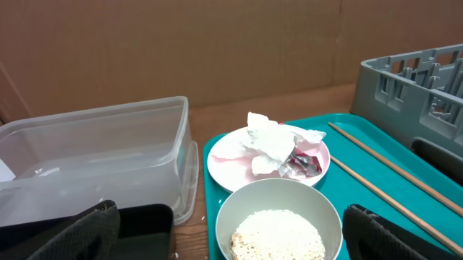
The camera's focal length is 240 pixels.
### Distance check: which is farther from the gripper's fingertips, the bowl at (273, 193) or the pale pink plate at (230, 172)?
The pale pink plate

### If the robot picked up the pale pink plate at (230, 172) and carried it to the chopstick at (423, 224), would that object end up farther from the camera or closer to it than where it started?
Closer

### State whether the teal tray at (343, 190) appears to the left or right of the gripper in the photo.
Right

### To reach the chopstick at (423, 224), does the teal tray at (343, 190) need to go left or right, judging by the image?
Right

